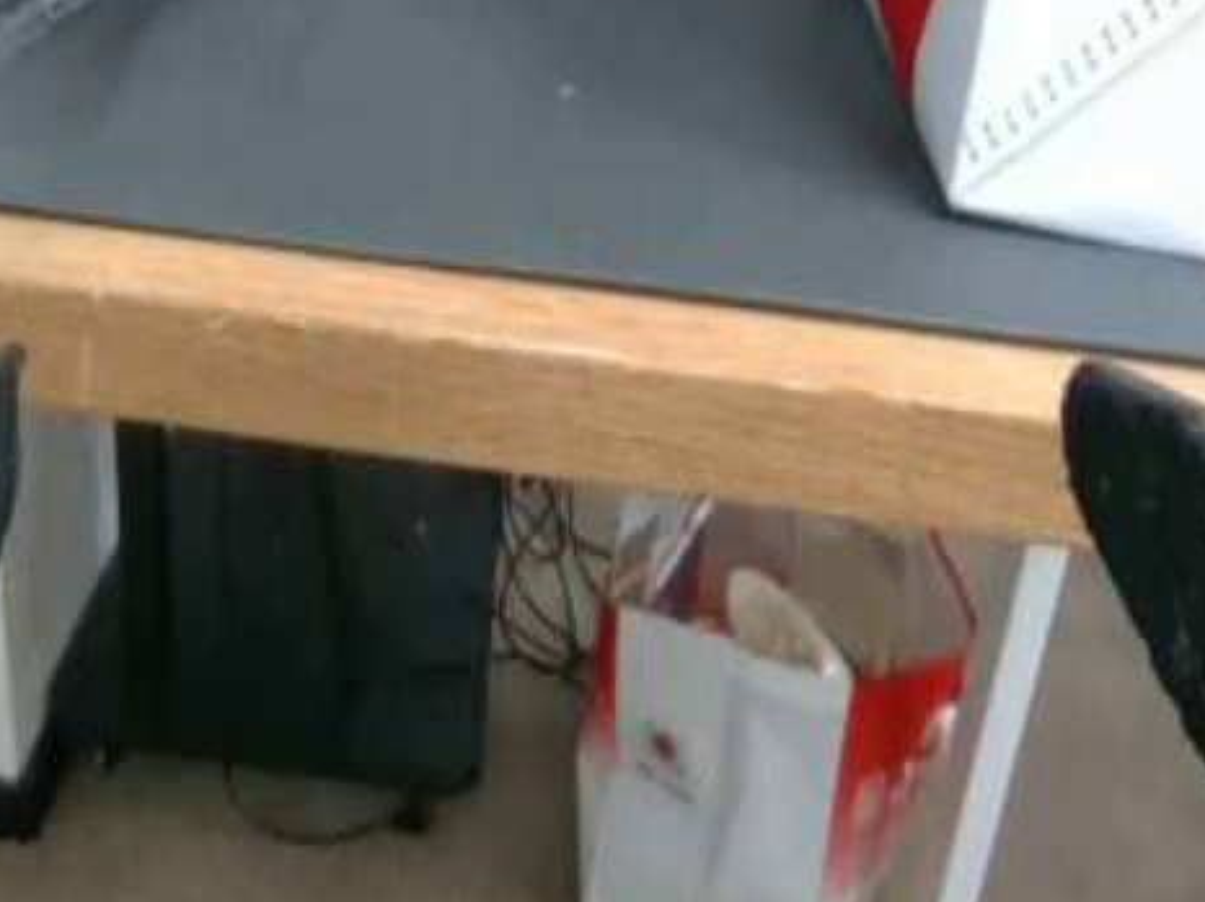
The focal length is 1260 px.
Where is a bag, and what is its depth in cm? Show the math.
Position in the image: (779, 655)
Edges: (579, 738), (902, 808)
Apparent size = sqrt((902 - 579)^2 + (808 - 738)^2) = 330 px
Actual size ≈ 27.1 cm
Depth = focal length * actual size / apparent size = 1260 * 27.1 / 330 = 103.5 cm
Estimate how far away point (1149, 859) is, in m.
1.288
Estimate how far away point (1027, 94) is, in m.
0.326
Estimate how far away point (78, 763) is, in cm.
128.5
